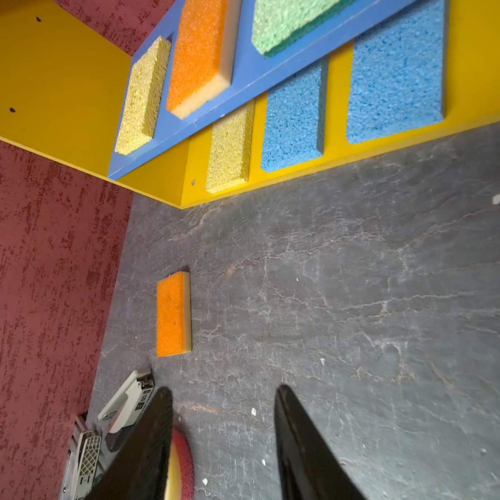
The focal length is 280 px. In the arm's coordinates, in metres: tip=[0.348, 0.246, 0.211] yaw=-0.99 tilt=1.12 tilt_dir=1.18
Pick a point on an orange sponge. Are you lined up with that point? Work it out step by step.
Orange sponge: pixel (175, 287)
Where the gripper would land if it went straight down: (415, 383)
Error right in the picture ≈ -0.300 m
Error up in the picture ≈ 0.117 m
Picture right, in the arm's axes = (cos(yaw), sin(yaw)) = (cos(-0.99), sin(-0.99)) = (0.549, -0.836)
Picture up, in the arm's axes = (-sin(yaw), cos(yaw)) = (0.836, 0.549)
Move = error right × picture right + error up × picture up = -0.300 × (0.549, -0.836) + 0.117 × (0.836, 0.549) = (-0.067, 0.315) m
Target = tip + move = (0.348, 0.246) + (-0.067, 0.315) = (0.281, 0.561) m
Length of the move = √((-0.067)² + 0.315²) = 0.322 m
Lined up (within 0.02 m)? 0.322 ≥ 0.02, so no
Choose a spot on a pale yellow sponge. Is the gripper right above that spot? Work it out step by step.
Pale yellow sponge: pixel (147, 75)
Where the gripper would land if it went straight down: (415, 383)
Error right in the picture ≈ -0.162 m
Error up in the picture ≈ 0.311 m
Picture right, in the arm's axes = (cos(yaw), sin(yaw)) = (cos(-0.99), sin(-0.99)) = (0.549, -0.836)
Picture up, in the arm's axes = (-sin(yaw), cos(yaw)) = (0.836, 0.549)
Move = error right × picture right + error up × picture up = -0.162 × (0.549, -0.836) + 0.311 × (0.836, 0.549) = (0.171, 0.306) m
Target = tip + move = (0.348, 0.246) + (0.171, 0.306) = (0.519, 0.552) m
Length of the move = √(0.171² + 0.306²) = 0.351 m
Lined up (within 0.02 m)? 0.351 ≥ 0.02, so no
